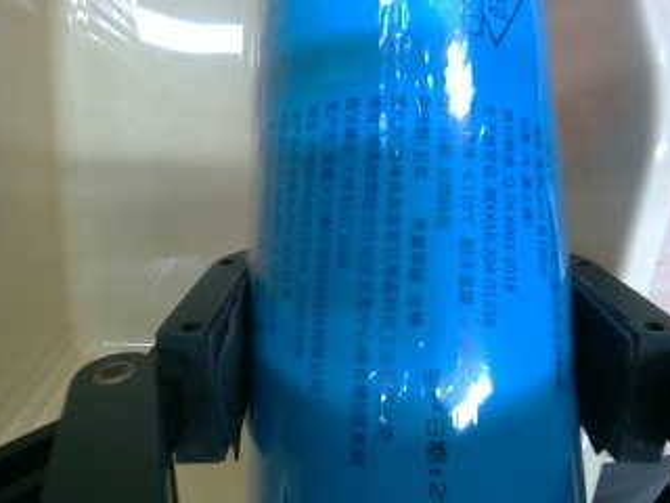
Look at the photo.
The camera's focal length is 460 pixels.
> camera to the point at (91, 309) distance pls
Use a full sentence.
Judging by eye, the point at (91, 309) is 21.9 centimetres from the camera.
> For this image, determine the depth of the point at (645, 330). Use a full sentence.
The camera depth at the point at (645, 330) is 6.7 centimetres.
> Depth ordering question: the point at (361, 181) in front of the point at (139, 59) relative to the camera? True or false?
True.
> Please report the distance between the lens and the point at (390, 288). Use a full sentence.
The camera sees the point at (390, 288) at a depth of 6.4 centimetres.
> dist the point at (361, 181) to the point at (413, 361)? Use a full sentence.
From the point at (361, 181) to the point at (413, 361) it is 2.7 centimetres.
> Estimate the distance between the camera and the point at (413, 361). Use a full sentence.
The depth of the point at (413, 361) is 6.3 centimetres.
